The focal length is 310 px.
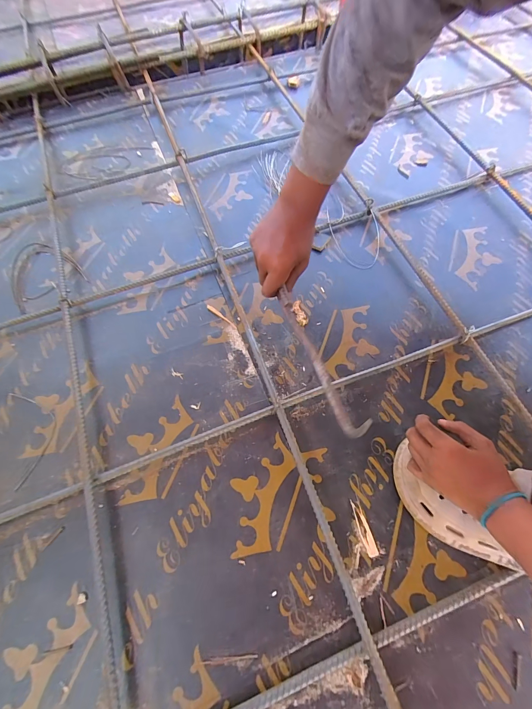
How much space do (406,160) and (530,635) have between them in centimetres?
88.4

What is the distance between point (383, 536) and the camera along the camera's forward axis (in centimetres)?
42.2

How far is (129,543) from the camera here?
422 mm

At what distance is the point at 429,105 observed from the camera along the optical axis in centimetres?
83.7

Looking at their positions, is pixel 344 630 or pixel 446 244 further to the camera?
pixel 446 244

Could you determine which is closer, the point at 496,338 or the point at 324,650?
the point at 324,650

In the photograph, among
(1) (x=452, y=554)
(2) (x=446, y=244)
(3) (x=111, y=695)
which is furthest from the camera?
(2) (x=446, y=244)

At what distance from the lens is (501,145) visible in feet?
2.420

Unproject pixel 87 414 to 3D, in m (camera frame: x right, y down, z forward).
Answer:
(-0.285, 0.096, 0.490)

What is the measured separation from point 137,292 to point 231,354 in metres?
0.227

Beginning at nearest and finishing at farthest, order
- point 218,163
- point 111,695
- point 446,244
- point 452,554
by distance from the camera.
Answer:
point 111,695, point 452,554, point 446,244, point 218,163

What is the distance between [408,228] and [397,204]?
65 mm

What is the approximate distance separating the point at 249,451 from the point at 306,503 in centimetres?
10.8

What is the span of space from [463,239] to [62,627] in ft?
2.995

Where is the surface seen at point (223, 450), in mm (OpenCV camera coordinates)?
(-66, 148, 469)

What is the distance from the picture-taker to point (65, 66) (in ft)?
2.796

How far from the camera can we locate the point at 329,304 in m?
0.579

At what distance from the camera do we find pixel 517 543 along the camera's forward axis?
0.311m

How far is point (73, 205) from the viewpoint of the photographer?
67.7 cm

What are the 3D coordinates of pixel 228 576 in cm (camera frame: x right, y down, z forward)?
(-4.9, 29.2, 40.1)

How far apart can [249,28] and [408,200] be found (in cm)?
83.3

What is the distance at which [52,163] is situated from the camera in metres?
0.718
